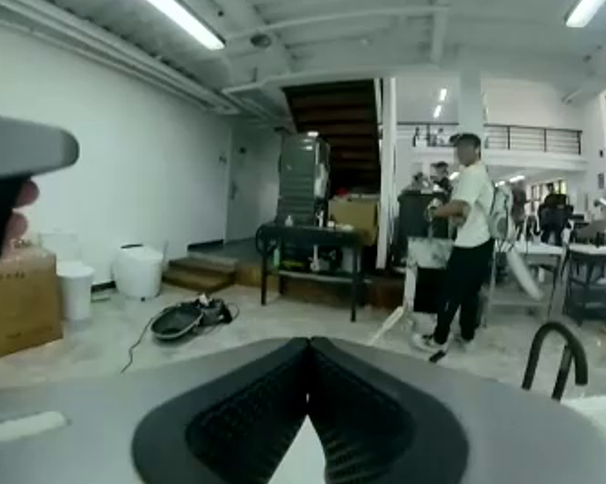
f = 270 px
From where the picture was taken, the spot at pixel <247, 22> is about 6.2 ft away.
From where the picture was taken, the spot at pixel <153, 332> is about 6.0 ft away.
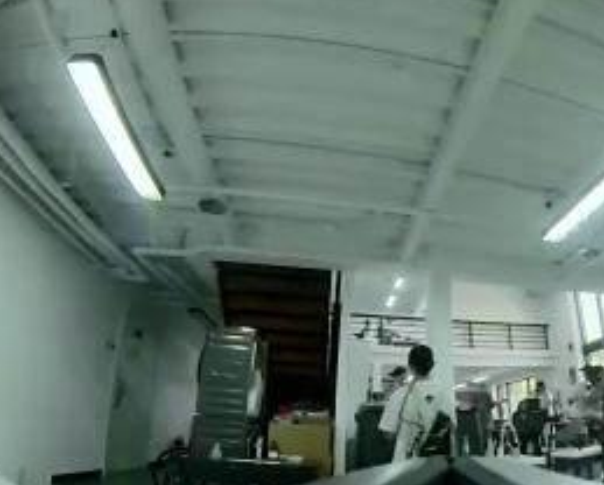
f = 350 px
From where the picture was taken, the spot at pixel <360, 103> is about 6.4 ft away.
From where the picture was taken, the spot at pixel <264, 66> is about 6.2 ft away.
